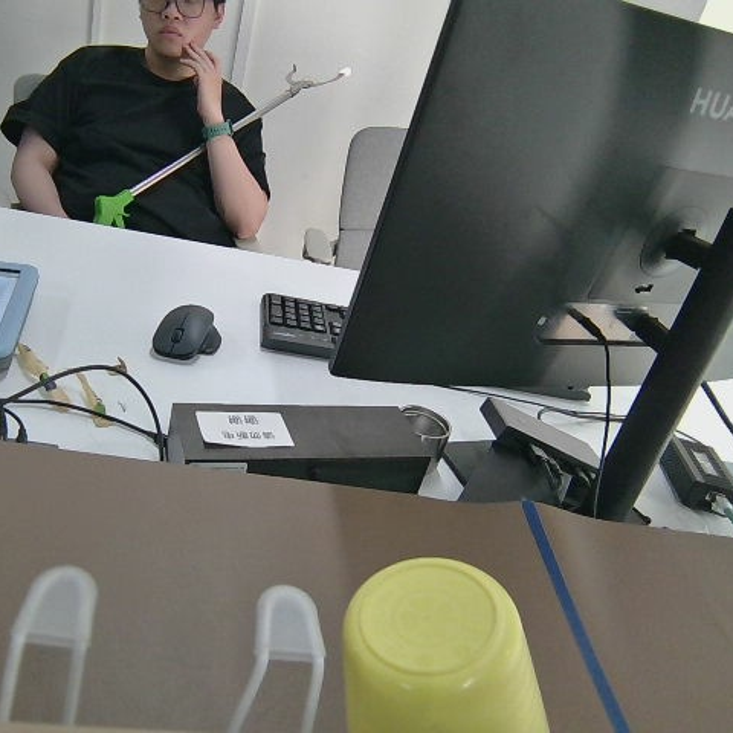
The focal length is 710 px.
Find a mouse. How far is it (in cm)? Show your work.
Pixel: (187, 335)
Opposite edges: (156, 332), (217, 332)
Span in the image = 217 - 156 = 61 px
Actual span ≈ 7.3 cm
Distance = focal length * actual span / span in the image = 710 * 7.3 / 61 = 85.0 cm
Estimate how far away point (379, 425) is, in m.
0.669
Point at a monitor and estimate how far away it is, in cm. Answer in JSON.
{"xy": [587, 130], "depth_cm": 50.9}
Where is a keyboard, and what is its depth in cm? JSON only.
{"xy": [295, 324], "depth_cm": 91.8}
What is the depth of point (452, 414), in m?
0.841
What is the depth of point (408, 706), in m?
0.204
